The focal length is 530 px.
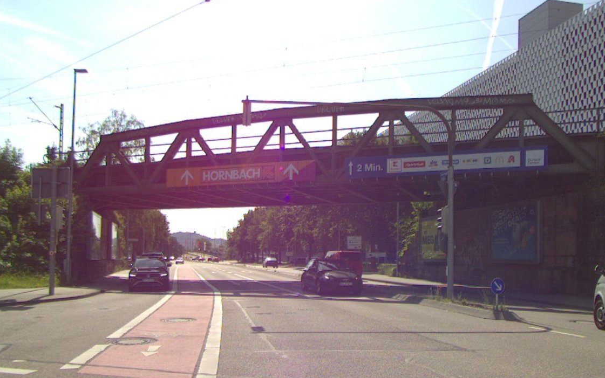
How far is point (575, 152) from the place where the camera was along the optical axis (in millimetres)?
23030

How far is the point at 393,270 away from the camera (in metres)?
40.4

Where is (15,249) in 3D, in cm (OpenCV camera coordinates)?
(-1385, 282, 2526)

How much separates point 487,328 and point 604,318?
9.21ft

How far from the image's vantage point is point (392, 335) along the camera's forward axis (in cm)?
1006

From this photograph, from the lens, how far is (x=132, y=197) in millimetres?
38991

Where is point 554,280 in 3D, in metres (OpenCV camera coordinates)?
(11.12, 3.87, 23.38)

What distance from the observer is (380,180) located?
3009cm

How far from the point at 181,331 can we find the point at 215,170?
63.7ft

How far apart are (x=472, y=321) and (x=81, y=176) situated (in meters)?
27.7

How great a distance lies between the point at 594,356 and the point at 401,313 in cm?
604

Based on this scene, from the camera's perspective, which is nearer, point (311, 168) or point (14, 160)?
point (311, 168)

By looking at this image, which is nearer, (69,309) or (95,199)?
(69,309)

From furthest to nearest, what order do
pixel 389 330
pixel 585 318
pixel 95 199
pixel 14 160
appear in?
pixel 95 199 > pixel 14 160 > pixel 585 318 > pixel 389 330

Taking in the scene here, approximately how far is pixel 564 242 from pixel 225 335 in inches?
724

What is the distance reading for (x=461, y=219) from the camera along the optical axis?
31.4 m

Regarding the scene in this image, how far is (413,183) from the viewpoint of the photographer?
29.9m

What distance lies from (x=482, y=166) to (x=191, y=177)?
15.1 meters

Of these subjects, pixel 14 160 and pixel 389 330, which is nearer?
pixel 389 330

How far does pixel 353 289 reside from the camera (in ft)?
69.9

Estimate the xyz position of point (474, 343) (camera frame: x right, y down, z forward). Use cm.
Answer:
(306, 263, 929)

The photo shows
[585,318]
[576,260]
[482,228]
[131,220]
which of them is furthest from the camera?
[131,220]

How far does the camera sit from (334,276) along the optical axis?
20.6m
